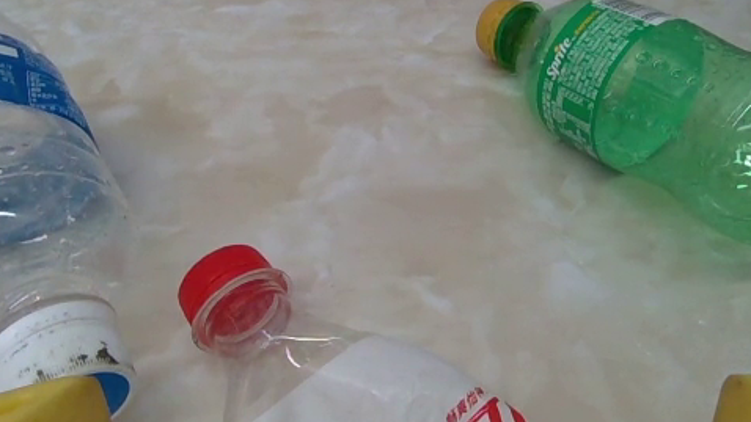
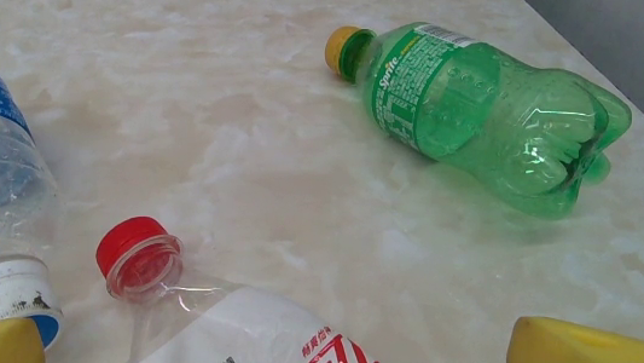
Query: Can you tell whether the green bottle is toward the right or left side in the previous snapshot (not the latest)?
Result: right
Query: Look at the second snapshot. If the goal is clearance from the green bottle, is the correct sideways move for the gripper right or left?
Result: left
